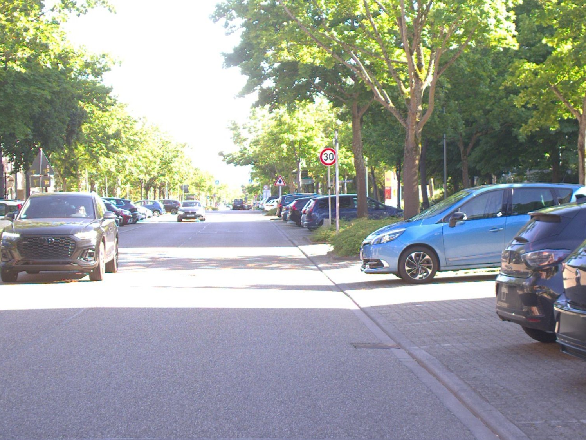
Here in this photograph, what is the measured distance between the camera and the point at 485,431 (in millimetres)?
9131

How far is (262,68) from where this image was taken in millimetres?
46044

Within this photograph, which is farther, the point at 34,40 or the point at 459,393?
the point at 34,40

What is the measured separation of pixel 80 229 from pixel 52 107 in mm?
23730

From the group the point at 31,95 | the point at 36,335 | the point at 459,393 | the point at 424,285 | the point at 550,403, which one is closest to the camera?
the point at 550,403

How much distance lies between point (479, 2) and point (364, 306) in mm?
11438

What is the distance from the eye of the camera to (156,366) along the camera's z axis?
1238 cm

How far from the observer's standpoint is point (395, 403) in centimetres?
1018

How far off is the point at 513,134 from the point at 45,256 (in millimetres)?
34890

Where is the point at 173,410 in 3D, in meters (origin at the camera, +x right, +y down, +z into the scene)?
(-0.87, 1.37, 9.74)

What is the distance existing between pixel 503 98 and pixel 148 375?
130 ft

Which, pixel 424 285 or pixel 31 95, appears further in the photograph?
pixel 31 95

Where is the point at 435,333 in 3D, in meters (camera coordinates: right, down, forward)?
(1.62, 1.29, 15.34)

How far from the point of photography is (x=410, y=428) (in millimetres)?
9153

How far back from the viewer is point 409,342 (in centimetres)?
1470

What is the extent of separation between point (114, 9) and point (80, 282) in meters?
16.8

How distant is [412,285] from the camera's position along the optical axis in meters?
23.2

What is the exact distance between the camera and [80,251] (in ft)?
79.6

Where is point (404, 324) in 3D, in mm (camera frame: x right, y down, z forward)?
(1387, 1285, 16645)

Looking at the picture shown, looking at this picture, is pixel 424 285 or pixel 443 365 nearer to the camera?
pixel 443 365

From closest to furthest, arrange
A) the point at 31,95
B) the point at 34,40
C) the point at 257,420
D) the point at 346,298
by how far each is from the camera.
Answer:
the point at 257,420 → the point at 346,298 → the point at 34,40 → the point at 31,95

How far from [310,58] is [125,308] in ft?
73.4

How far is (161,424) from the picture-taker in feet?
30.3
